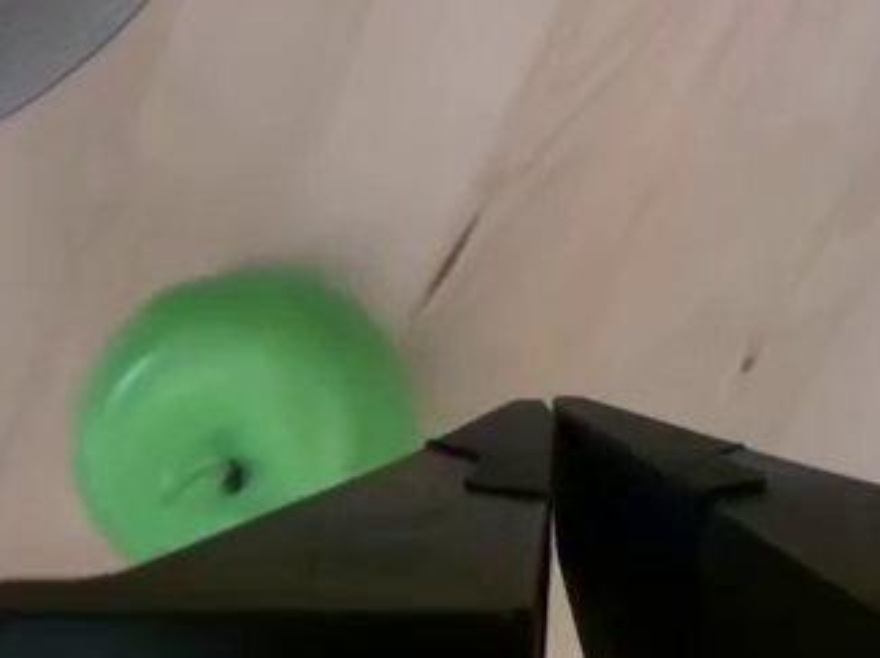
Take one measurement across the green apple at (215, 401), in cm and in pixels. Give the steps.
Actual size ≈ 7.8 cm
Endpoints: (71, 460), (382, 333)
Size in the image = √((382 - 71)² + (460 - 333)²) = 336 px
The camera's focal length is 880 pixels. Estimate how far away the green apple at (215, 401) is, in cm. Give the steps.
Distance from the camera = focal length · actual size / size in the image = 880 · 7.8 / 336 = 20.4 cm
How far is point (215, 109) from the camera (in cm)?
24.7
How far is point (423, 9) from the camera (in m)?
0.24
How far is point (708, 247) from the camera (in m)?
0.25
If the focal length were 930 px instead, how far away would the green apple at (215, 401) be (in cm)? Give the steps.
Distance from the camera = focal length · actual size / size in the image = 930 · 7.8 / 336 = 21.6 cm
